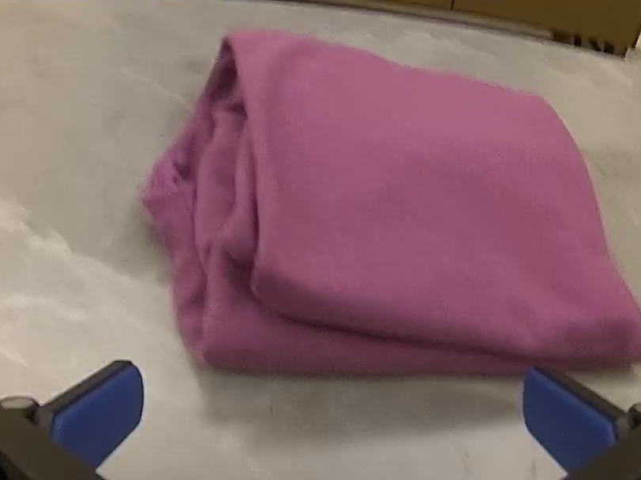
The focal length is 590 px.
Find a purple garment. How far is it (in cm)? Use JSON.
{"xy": [353, 212], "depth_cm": 22.9}
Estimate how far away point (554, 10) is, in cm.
138.8
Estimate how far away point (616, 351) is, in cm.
24.1
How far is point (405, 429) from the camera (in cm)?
21.8
